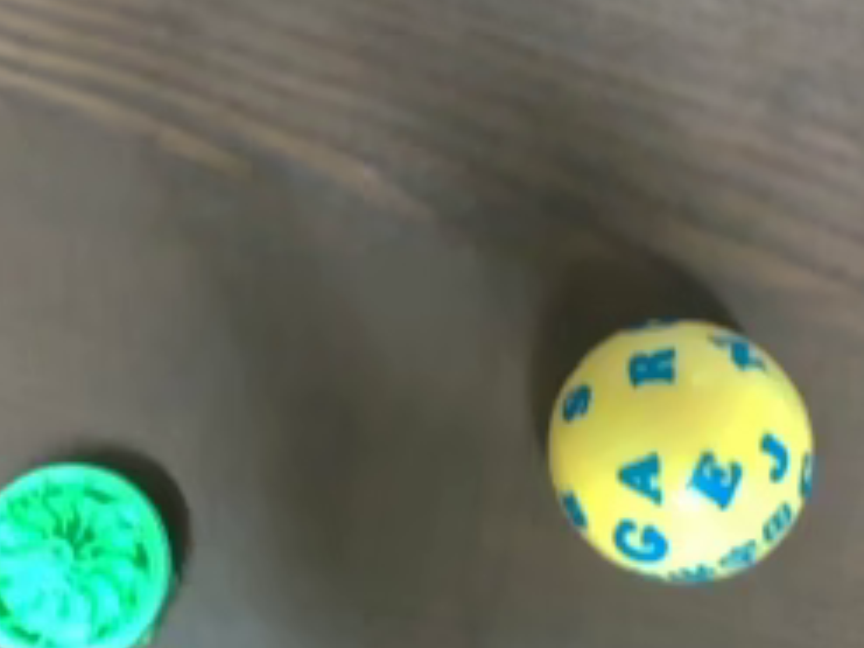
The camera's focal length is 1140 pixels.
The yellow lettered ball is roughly 6.2 cm across.
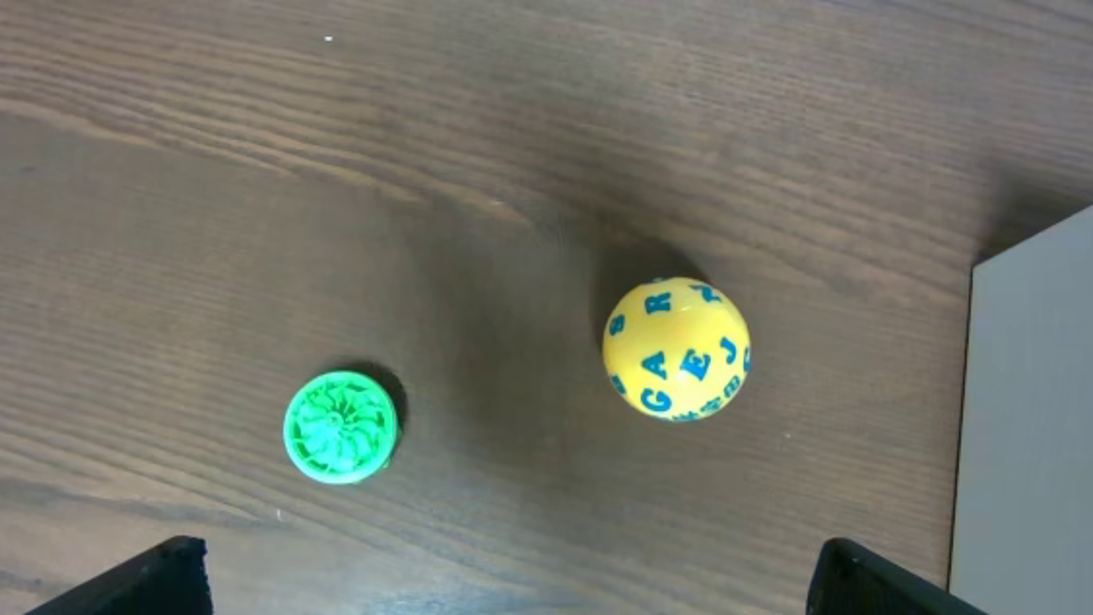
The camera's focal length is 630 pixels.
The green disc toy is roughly 5.2 cm across.
